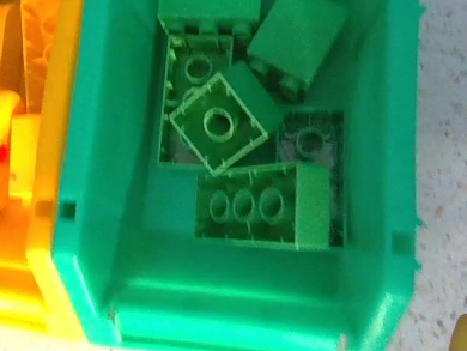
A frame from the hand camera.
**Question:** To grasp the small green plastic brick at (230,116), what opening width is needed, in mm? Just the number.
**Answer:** 40

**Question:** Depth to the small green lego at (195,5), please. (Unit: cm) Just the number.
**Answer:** 21.6

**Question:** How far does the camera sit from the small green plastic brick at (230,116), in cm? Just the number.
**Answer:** 19.0

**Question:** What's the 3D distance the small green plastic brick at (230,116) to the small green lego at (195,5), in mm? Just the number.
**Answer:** 62

